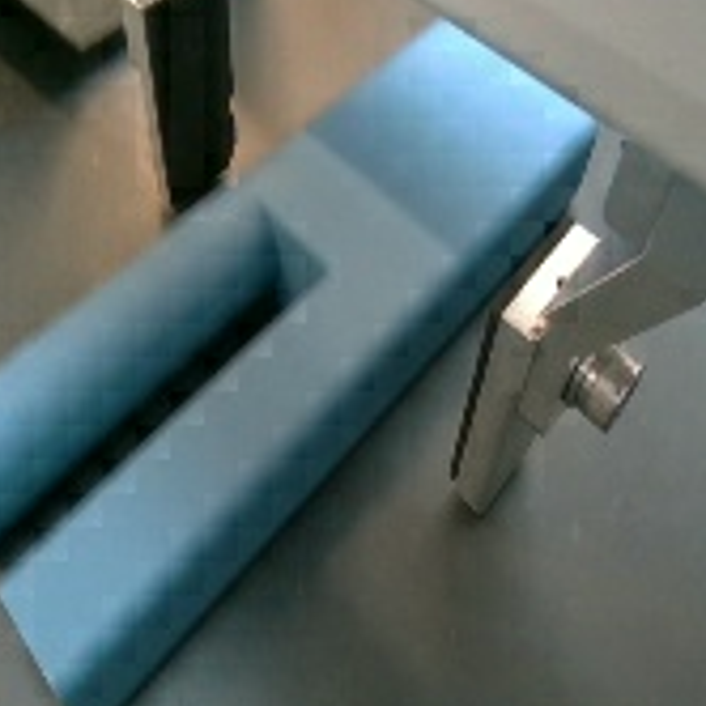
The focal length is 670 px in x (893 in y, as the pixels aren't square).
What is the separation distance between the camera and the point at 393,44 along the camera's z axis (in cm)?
21.2

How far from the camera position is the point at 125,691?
0.10 m

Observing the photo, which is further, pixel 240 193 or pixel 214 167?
pixel 214 167

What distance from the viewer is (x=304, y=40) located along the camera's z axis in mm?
210

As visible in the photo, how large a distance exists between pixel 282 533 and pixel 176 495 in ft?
0.09

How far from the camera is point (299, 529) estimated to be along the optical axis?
127 mm

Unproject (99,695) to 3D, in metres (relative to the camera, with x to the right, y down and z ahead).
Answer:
(-0.039, 0.040, 0.097)

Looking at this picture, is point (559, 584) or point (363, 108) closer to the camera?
point (559, 584)

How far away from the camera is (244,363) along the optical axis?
12.2 cm

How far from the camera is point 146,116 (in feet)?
0.56

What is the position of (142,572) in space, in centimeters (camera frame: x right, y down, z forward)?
(-3.3, 2.6, 9.9)

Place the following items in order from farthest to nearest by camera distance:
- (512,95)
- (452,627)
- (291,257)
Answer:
(512,95) → (291,257) → (452,627)

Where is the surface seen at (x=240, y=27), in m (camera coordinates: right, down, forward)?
(-0.036, -0.076, 0.211)

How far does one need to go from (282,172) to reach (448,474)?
6.1 centimetres

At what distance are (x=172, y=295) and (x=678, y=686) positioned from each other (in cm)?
10.8

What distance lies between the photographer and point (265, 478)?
112 mm

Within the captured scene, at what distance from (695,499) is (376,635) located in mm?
70

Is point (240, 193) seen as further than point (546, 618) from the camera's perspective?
Yes

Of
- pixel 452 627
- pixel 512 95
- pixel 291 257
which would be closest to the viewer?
pixel 452 627

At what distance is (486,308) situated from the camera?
6.31 inches

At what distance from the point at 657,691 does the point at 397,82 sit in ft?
0.38

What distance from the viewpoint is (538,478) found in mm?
138

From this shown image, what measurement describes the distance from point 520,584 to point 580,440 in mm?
31
